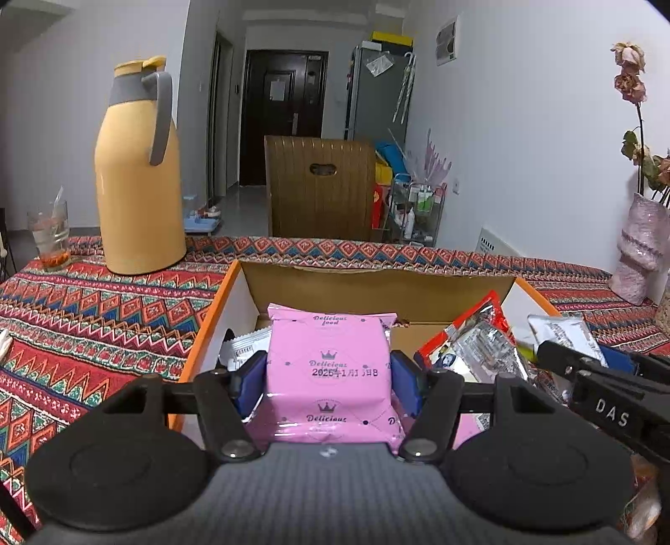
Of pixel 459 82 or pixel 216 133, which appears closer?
pixel 459 82

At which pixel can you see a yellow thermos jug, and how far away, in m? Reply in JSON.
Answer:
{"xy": [136, 176], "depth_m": 0.337}

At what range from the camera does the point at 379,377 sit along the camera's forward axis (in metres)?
0.134

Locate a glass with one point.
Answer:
[50, 233]

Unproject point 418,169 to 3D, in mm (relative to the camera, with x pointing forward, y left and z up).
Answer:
(2349, -709, 896)

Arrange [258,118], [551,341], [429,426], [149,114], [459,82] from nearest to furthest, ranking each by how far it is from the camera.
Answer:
[429,426]
[551,341]
[149,114]
[459,82]
[258,118]

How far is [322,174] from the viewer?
3.315ft

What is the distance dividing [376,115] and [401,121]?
245 millimetres

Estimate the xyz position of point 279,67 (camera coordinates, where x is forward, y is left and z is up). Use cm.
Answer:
(369.6, 72.0, 304.7)

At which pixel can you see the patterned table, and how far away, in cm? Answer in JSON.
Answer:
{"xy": [105, 310], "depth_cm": 30.7}

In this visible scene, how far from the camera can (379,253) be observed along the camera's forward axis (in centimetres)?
51.9

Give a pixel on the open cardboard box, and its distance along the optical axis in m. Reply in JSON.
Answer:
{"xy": [377, 289], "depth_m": 0.327}

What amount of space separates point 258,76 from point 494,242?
409.1cm

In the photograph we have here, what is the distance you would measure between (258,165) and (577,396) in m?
4.749

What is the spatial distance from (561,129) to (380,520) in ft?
4.136

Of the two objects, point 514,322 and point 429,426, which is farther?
point 514,322

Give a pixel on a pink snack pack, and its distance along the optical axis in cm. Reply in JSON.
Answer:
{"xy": [329, 371], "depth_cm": 13.7}

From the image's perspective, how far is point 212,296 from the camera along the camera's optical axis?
36.3 centimetres

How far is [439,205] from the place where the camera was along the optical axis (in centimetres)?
189.5

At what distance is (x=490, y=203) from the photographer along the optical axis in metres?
1.348

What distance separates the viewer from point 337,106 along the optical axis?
4010mm

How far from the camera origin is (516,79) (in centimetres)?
100.2
